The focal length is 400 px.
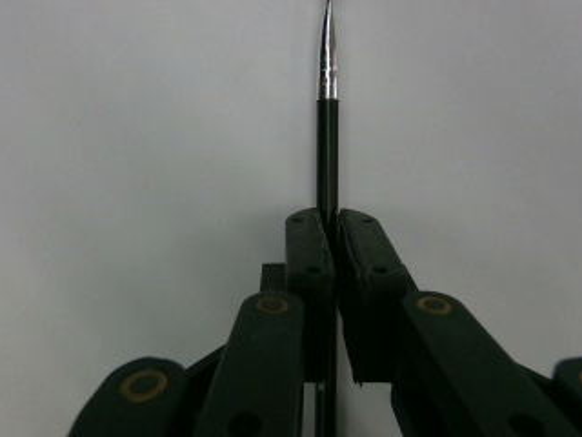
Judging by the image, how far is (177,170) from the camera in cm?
11.0

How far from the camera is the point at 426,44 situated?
111mm

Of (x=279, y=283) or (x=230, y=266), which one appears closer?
(x=279, y=283)

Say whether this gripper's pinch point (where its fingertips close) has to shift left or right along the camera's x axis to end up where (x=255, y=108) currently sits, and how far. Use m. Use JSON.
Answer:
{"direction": "left", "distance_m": 0.020}

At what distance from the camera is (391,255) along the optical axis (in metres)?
0.075

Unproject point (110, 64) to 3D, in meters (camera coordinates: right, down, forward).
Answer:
(-0.050, -0.043, 0.110)

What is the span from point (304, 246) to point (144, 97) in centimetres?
6.6

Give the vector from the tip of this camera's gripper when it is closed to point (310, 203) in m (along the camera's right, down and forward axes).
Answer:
(-0.004, -0.011, -0.004)

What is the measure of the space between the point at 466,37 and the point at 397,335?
0.292 ft

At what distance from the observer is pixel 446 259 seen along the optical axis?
11.0 centimetres

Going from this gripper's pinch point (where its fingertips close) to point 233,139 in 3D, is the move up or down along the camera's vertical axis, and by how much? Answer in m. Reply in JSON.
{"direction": "up", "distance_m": 0.028}

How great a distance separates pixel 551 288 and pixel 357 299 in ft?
0.235

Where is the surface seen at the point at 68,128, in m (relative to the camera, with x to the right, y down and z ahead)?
(-0.062, -0.025, 0.109)

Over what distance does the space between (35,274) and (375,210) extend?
9.5 centimetres

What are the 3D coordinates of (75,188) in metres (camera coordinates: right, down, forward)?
(-0.059, -0.008, 0.109)

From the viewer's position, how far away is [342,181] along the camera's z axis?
0.359 feet

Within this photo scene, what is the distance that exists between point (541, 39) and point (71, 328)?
155 mm

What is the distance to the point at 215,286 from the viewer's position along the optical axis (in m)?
0.109

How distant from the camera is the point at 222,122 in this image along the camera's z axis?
110 mm

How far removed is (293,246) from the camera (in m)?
0.078

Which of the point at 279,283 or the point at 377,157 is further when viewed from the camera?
the point at 377,157

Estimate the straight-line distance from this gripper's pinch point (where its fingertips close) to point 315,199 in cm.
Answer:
1.2

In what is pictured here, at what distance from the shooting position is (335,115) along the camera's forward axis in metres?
0.110

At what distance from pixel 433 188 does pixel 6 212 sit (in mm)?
119
